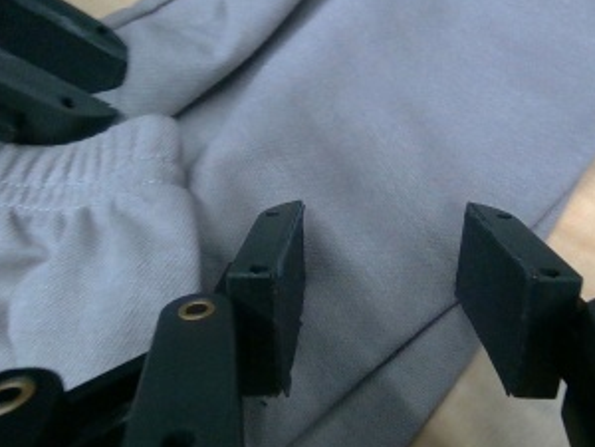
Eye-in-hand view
what is distance between pixel column 20, row 199 and pixel column 399, row 120
Report lengths in inches. Roughly is fine.

4

I want to know how far pixel column 572, row 203 is from the camera. Report lengths in inches. Roughly is fine.

5

What depth would a depth sensor at the camera report for pixel column 163, row 211 in inches? Roughly is fine.

4

I'm wondering how far pixel column 393, row 366 is from pixel column 572, row 203. Report lengths in inches. Roughly is fine.

3

Pixel column 238, row 130 and pixel column 393, row 366: which one is nearer to the camera?

pixel column 393, row 366

what is distance of pixel column 367, row 179 to the camera
Report lengths in inches. Roughly is fine.

4

I want to know how far pixel column 399, row 120 is from the camera. Report lengths in inches. Roughly is fine.

5

Distance of pixel column 20, row 199 from the lens in inches? Roughly is fine.

4

